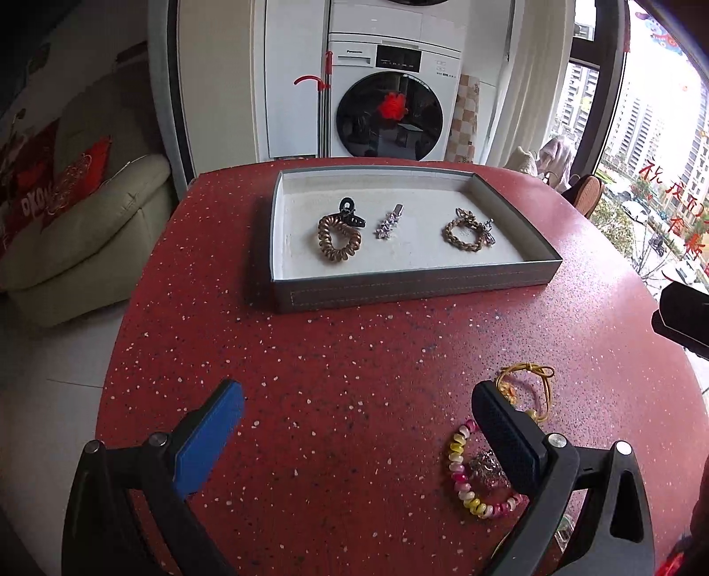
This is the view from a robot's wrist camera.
**Question:** Does the surface at (x=380, y=171) appear deeper in the image than the surface at (x=255, y=298)?
**Answer:** yep

**Question:** Tell me the distance from the viewpoint to the surface at (x=374, y=211). Measure in centimeters. No need to be exact. Tell me briefly.
**Answer:** The camera sees the surface at (x=374, y=211) at a depth of 31 cm.

**Question:** Quick one: depth of the surface at (x=382, y=209) in centimeters? No need to be exact. Tell me briefly.
**Answer:** The camera sees the surface at (x=382, y=209) at a depth of 32 cm.

**Question:** Is the surface at (x=442, y=494) in front of the surface at (x=440, y=309), as seen from the camera?
**Answer:** yep

